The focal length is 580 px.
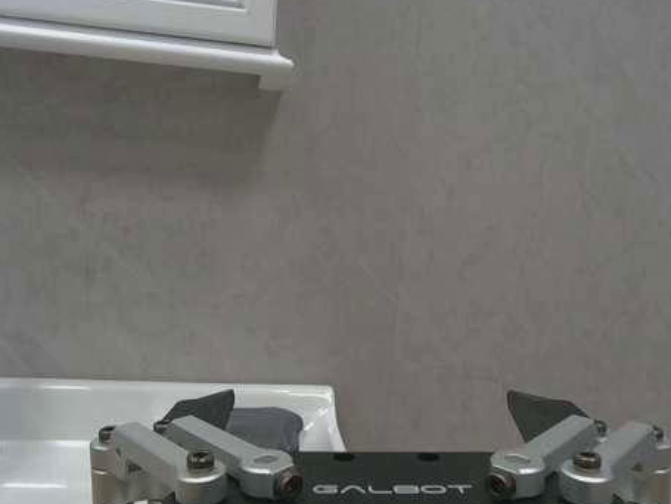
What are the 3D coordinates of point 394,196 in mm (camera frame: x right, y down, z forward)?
(74, -69, 730)

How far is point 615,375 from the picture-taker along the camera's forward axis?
80.6 centimetres

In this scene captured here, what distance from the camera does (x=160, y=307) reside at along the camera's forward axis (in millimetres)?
698

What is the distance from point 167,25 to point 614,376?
72.7cm

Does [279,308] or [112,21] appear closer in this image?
[112,21]

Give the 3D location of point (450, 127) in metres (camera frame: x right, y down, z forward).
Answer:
(0.145, -0.157, 0.731)

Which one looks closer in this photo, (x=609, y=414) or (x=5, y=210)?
(x=5, y=210)

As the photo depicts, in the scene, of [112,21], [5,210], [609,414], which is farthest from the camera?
[609,414]

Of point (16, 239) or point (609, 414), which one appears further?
point (609, 414)

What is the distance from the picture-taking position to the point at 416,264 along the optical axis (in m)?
0.745

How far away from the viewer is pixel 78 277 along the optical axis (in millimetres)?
679

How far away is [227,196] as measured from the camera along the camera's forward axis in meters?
0.696

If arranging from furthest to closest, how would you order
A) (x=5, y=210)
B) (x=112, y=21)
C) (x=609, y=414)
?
(x=609, y=414), (x=5, y=210), (x=112, y=21)

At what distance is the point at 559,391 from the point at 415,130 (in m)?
0.417

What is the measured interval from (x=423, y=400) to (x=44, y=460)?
1.517 ft

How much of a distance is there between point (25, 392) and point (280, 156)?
1.330 feet

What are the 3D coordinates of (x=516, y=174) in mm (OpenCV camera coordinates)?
(237, -101, 752)

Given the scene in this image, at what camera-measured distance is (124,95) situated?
0.664 metres

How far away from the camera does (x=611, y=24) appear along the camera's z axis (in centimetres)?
74.8

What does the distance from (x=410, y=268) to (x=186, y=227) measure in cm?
28.5

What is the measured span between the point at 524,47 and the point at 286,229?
380 mm

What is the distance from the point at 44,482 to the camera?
23.26 inches

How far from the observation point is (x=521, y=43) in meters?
0.733
